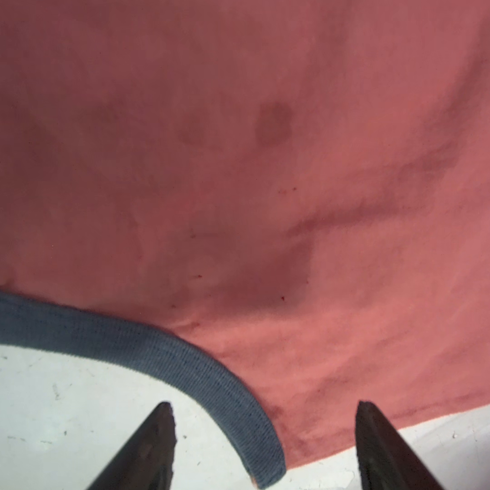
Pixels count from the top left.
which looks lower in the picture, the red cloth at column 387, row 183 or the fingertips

the fingertips

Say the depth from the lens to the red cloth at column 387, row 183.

about 11.4 cm

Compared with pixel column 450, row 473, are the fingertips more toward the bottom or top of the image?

top

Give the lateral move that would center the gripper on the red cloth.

right 4.3 cm

